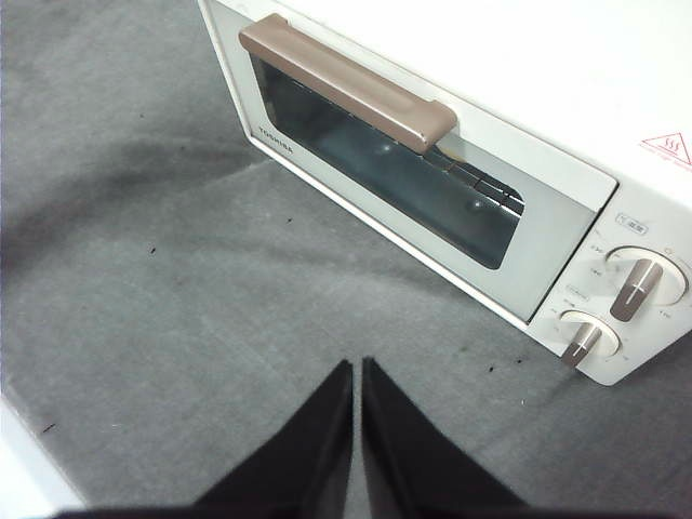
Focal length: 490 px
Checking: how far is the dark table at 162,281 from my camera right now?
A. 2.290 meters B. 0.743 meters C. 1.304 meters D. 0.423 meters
D. 0.423 meters
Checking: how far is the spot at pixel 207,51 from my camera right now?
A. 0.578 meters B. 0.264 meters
A. 0.578 meters
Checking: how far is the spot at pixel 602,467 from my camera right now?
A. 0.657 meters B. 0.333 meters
B. 0.333 meters
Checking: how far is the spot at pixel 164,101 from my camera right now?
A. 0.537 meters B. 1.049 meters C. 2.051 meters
A. 0.537 meters
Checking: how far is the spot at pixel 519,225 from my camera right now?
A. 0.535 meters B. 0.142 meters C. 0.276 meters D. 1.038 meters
C. 0.276 meters
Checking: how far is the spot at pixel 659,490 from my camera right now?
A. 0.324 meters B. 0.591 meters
A. 0.324 meters
